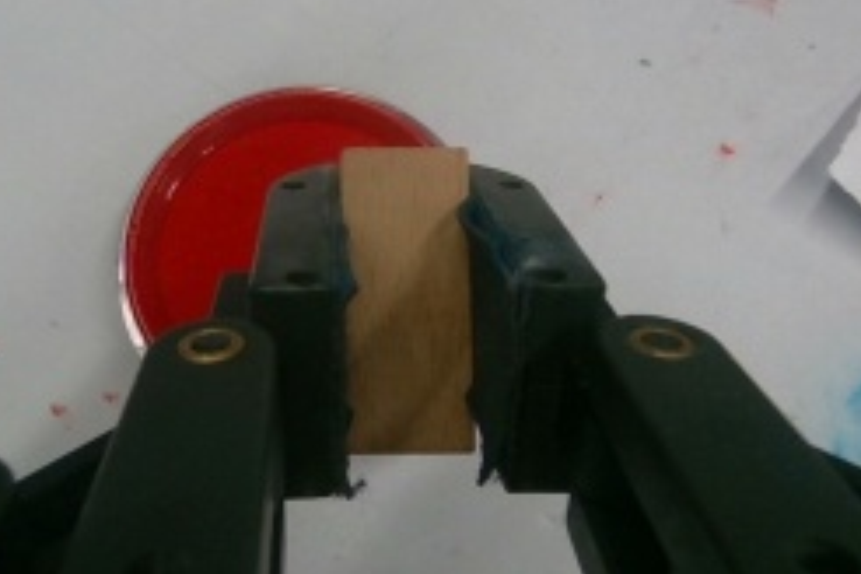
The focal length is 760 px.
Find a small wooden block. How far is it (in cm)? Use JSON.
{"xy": [404, 183], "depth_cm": 10.3}
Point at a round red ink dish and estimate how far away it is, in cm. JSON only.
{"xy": [281, 131], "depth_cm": 17.3}
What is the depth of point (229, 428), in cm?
6.6
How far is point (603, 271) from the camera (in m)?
0.176
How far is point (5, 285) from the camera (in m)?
0.178
